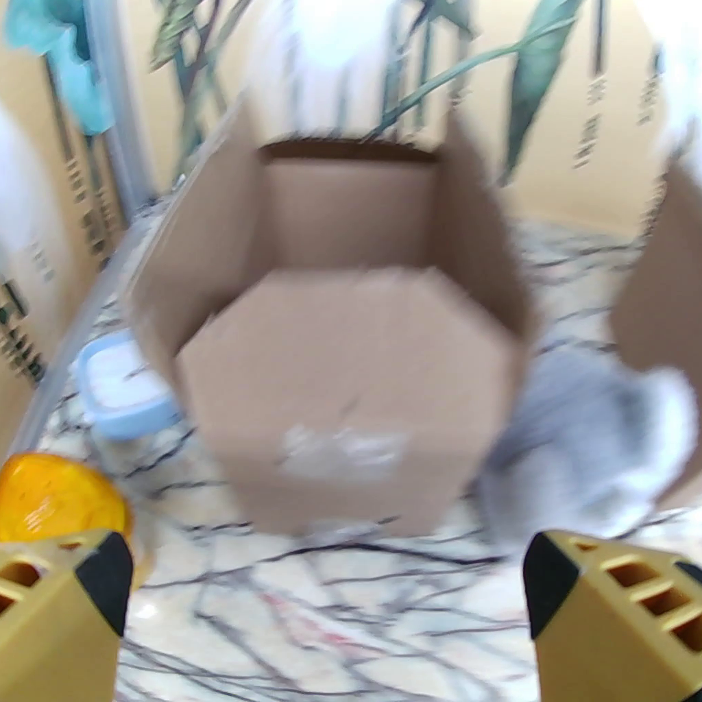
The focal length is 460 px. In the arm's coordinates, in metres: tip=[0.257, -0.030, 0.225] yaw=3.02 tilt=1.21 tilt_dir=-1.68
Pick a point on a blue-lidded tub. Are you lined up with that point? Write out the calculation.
Blue-lidded tub: at (118, 383)
Going straight down, the gripper lands at: (321, 631)
Offset right in the image ≈ -0.163 m
Offset up in the image ≈ 0.185 m
Image right, in the arm's axes = (cos(yaw), sin(yaw)) = (cos(3.02), sin(3.02)) = (-0.993, 0.121)
Image up, in the arm's axes = (-sin(yaw), cos(yaw)) = (-0.121, -0.993)
Move = offset right × image right + offset up × image up = -0.163 × (-0.993, 0.121) + 0.185 × (-0.121, -0.993) = (0.139, -0.203) m
New position = tip + move = (0.257, -0.030) + (0.139, -0.203) = (0.396, -0.233) m
Distance to move = √(0.139² + (-0.203)²) = 0.246 m
Lined up (within 0.02 m)? 0.246 ≥ 0.02, so no
